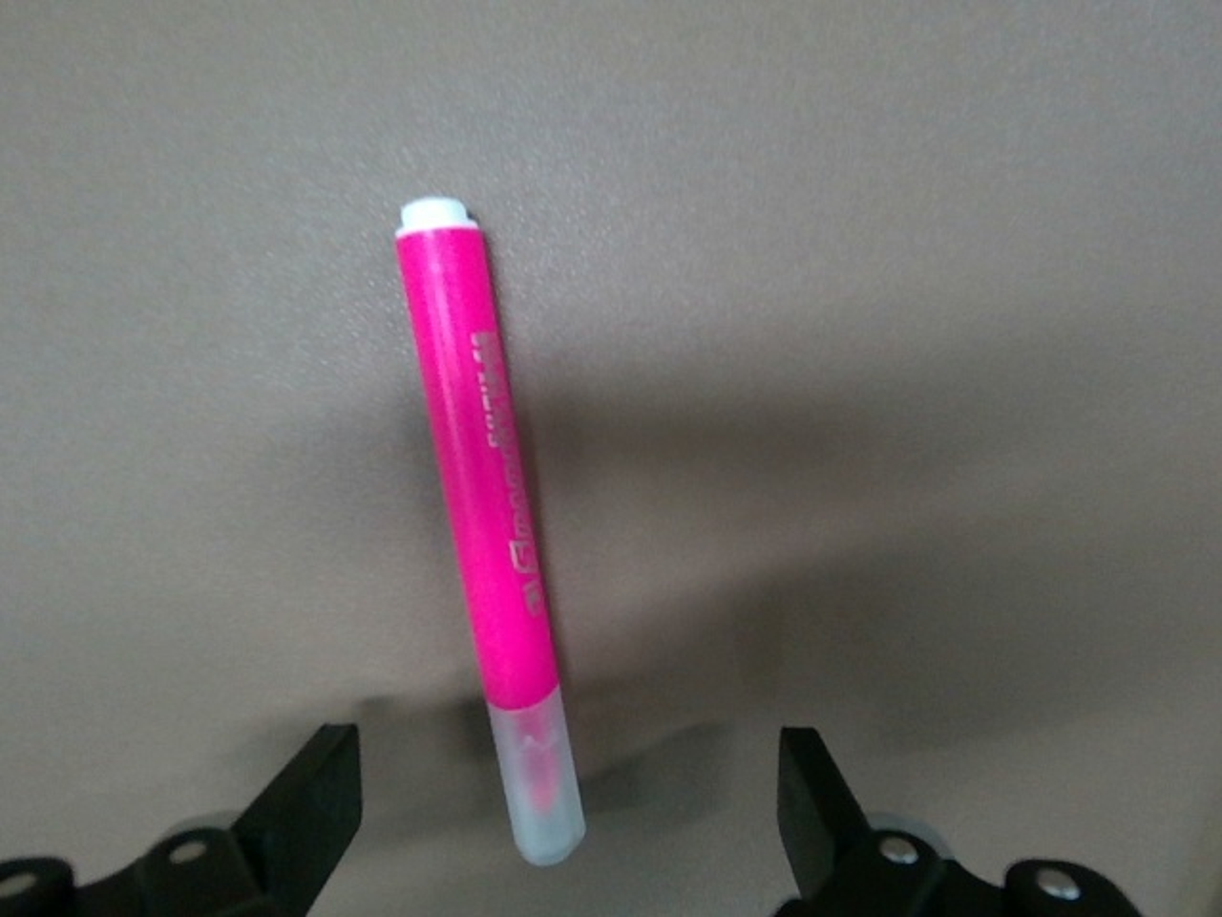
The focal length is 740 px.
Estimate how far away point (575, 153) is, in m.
0.14
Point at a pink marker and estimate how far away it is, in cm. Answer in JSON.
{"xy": [443, 258], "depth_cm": 12.8}
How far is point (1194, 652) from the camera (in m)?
0.16
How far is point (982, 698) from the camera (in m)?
0.16
